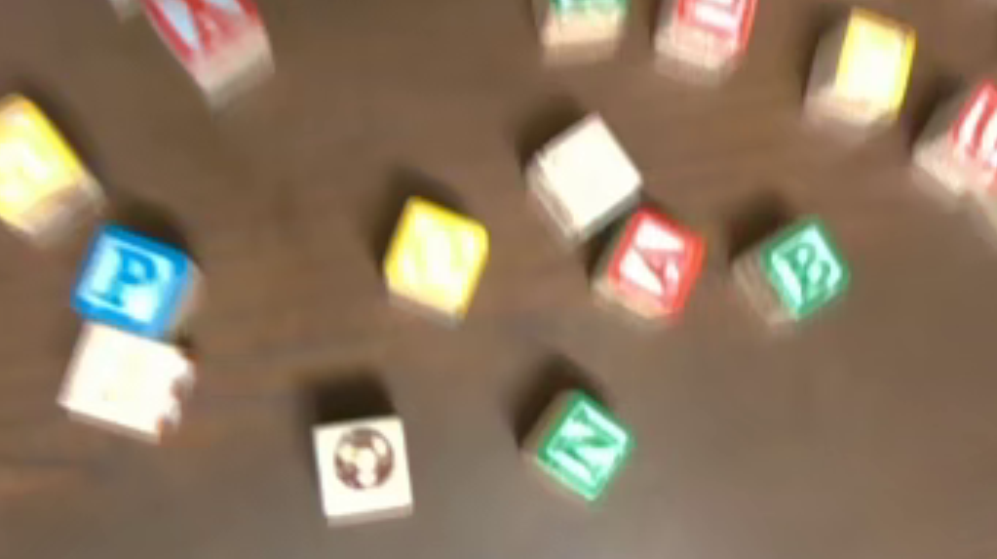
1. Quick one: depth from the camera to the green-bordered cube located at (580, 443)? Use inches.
13.6 in
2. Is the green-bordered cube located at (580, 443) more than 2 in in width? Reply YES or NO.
NO
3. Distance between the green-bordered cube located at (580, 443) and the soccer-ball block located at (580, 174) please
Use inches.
3.9 in
